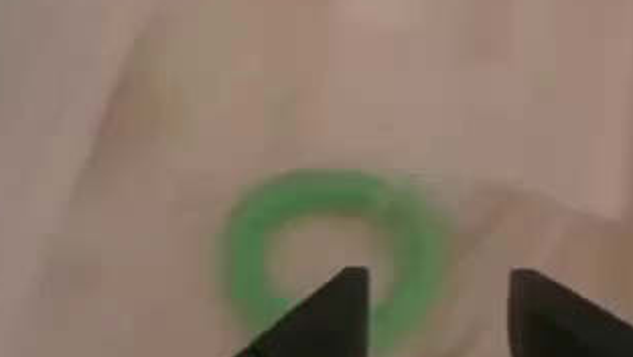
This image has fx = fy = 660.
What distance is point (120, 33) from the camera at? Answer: 7.0 inches
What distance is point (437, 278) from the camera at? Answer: 6.6 inches
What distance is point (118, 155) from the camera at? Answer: 6.7 inches
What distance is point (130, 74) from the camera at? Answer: 6.9 inches
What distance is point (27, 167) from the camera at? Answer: 6.7 inches
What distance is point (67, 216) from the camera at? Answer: 6.6 inches
